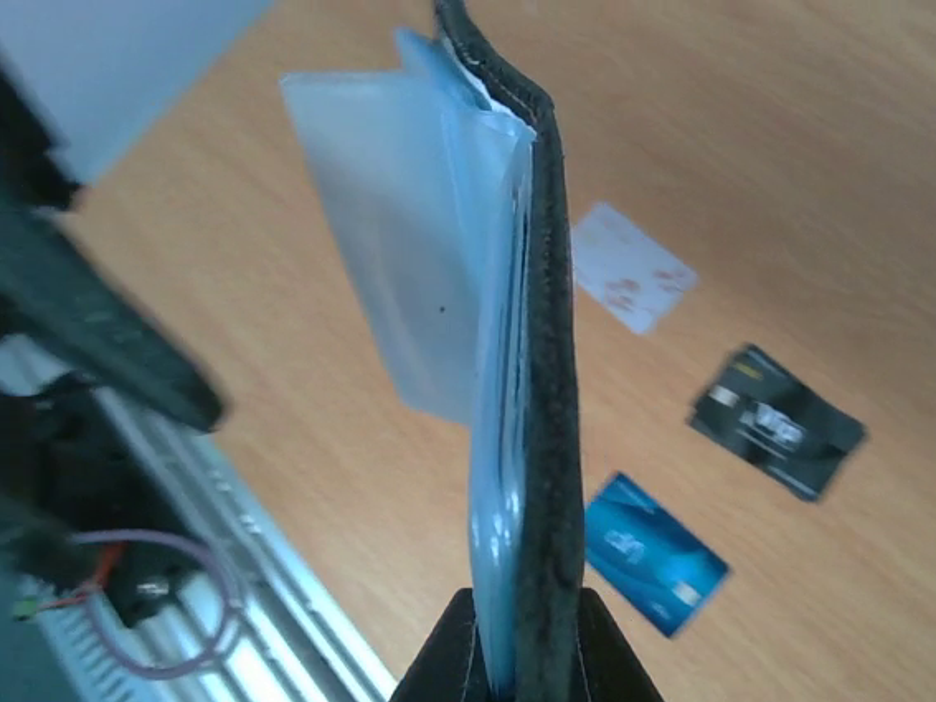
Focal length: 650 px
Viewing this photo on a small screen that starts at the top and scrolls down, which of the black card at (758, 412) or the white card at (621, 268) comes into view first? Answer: the white card
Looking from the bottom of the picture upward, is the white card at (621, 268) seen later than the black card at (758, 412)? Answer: yes
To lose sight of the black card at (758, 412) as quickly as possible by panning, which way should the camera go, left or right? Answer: left
